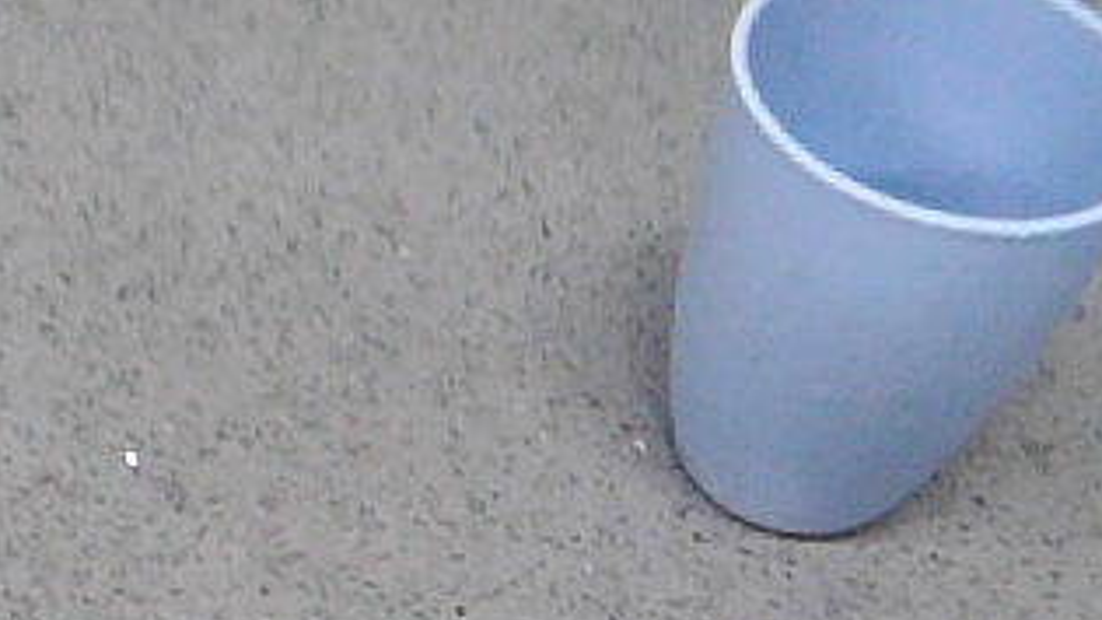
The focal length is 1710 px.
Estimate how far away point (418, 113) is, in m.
0.458
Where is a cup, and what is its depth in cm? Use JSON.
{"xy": [942, 134], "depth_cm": 35.1}
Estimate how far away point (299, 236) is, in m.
0.426
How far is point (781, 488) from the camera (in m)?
0.357
